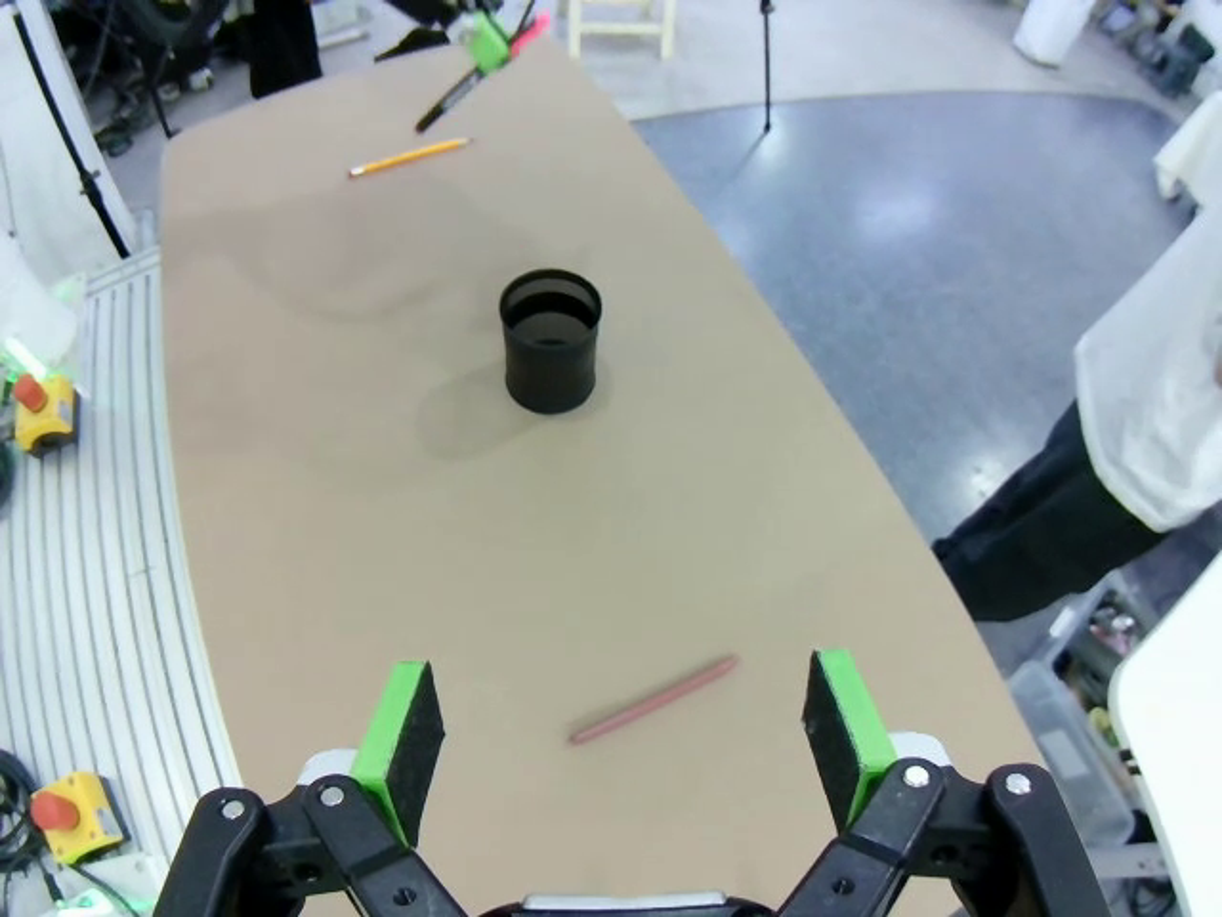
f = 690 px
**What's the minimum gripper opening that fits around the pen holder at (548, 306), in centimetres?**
7.1

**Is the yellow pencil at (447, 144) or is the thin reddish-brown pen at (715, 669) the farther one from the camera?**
yellow pencil

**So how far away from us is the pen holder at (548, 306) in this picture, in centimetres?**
56.9

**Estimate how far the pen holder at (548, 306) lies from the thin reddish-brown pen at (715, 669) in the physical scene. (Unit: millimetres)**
323

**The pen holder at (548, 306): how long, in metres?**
0.123

